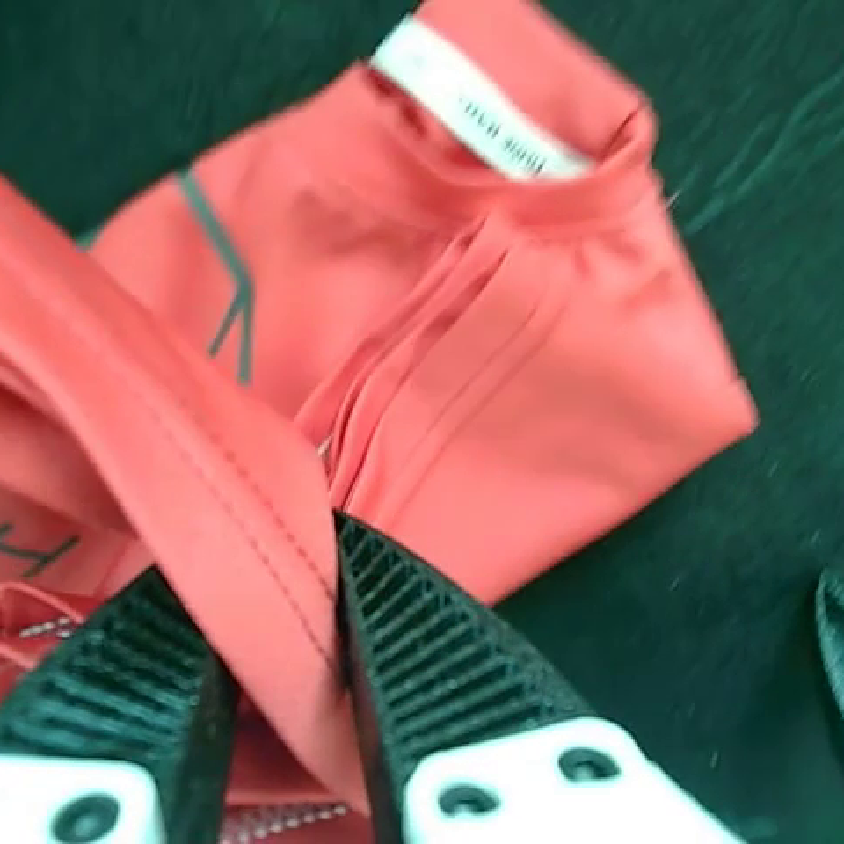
How long is it, the white tag, in metres? Round it. Leave out the unit.
0.05

Depth reading at the white tag, in metres? Round it. Leave out the unit.
0.19

Can the hand, opened 0.03 m, get around the white tag?
yes

